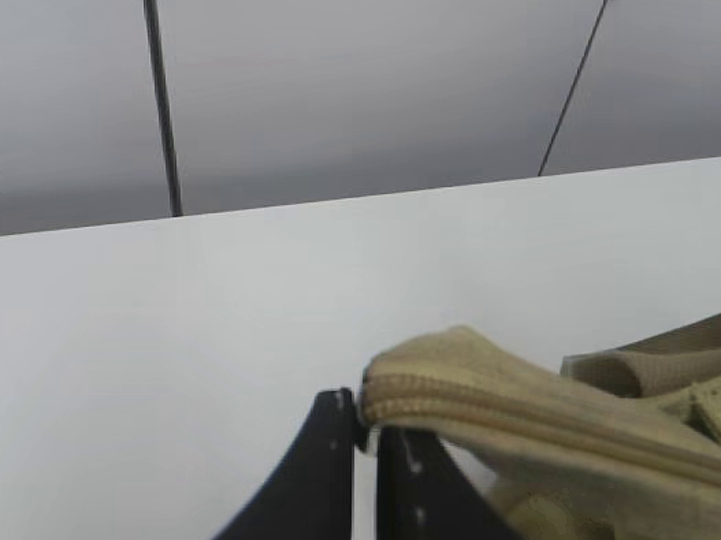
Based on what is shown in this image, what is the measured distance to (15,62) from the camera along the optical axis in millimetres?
445

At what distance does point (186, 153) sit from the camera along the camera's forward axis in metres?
0.542

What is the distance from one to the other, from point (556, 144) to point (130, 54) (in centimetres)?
39.8

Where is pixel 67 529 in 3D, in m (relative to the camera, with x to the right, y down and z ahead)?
(-0.139, 0.123, 0.322)

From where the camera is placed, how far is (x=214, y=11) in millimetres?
462

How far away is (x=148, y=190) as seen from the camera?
0.550 meters

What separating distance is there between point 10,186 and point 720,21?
60.8cm

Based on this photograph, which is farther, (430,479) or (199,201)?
(199,201)

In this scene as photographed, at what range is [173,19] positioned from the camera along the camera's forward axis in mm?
459

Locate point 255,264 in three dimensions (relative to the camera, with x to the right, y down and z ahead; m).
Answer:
(-0.070, -0.004, 0.448)

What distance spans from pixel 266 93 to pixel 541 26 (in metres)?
0.229

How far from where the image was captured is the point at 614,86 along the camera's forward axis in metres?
0.621

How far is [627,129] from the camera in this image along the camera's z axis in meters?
0.665

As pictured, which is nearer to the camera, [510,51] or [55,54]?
[55,54]

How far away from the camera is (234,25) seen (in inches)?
18.65

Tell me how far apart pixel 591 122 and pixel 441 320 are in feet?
1.064

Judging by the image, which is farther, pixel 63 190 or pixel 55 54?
pixel 63 190
